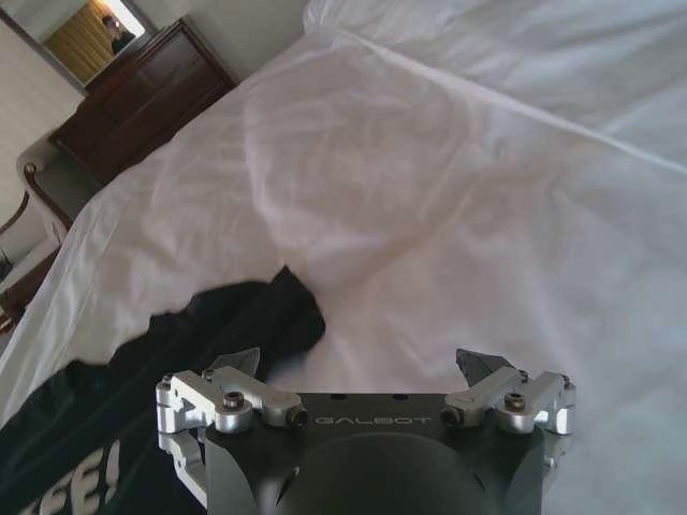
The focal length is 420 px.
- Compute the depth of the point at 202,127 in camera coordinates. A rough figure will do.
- The camera is 121 cm from the point at 202,127.
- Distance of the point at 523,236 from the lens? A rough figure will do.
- Depth: 29 cm.
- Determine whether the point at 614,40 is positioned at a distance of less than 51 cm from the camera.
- yes
